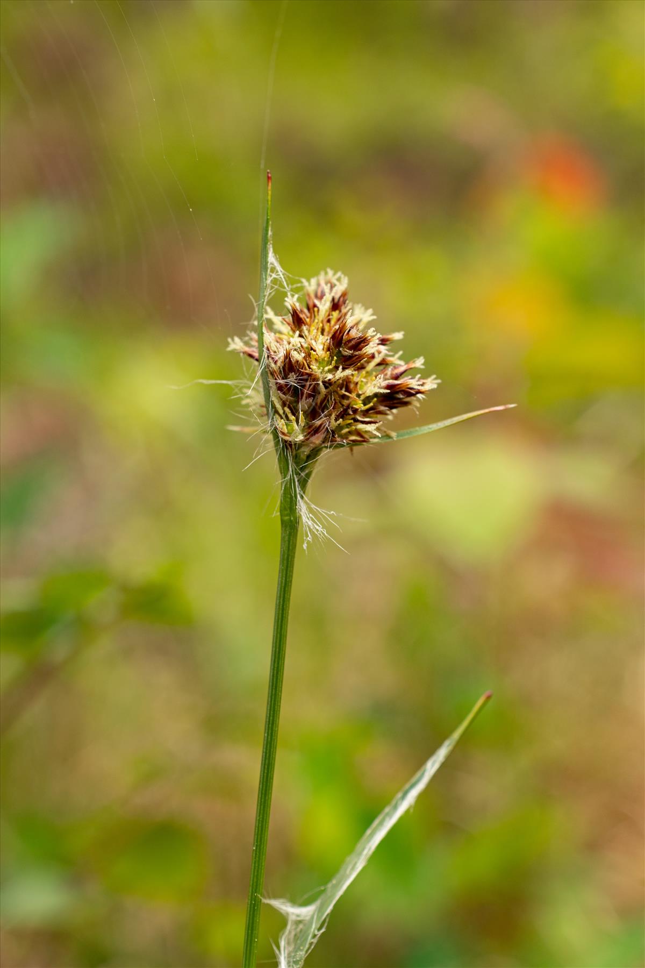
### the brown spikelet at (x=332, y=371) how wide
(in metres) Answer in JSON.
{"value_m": 0.013}

